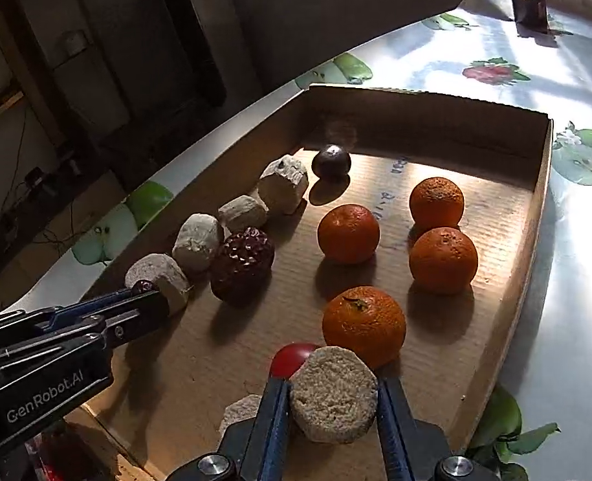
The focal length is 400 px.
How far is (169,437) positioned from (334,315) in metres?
0.10

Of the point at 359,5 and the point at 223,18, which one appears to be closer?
the point at 359,5

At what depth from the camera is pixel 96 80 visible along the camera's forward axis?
161.8 cm

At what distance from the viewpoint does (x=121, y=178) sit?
5.216ft

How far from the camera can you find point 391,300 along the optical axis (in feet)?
0.53

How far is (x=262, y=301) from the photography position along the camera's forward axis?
0.697 ft

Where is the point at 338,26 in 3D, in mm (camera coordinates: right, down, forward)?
(164, -945, 1562)

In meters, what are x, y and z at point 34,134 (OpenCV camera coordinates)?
(-1.264, -0.545, 1.572)

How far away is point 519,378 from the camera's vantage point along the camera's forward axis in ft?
0.48

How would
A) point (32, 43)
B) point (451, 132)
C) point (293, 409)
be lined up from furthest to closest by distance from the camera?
point (32, 43), point (451, 132), point (293, 409)

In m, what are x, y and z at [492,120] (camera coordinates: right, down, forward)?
(0.135, -0.088, 0.247)

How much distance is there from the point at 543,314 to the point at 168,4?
1929 millimetres

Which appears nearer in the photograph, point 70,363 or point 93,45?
point 70,363

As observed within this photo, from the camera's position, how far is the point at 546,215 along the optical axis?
206 mm

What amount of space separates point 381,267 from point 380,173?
8.7 centimetres

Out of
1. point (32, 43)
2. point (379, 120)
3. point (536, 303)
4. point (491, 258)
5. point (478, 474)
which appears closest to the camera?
point (478, 474)

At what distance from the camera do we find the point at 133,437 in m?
0.17

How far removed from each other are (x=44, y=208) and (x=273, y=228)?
63.56 inches

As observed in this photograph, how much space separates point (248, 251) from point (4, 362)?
0.14 meters

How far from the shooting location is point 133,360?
209mm

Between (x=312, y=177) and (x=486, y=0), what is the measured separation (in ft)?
1.74

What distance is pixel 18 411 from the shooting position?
8.7 cm
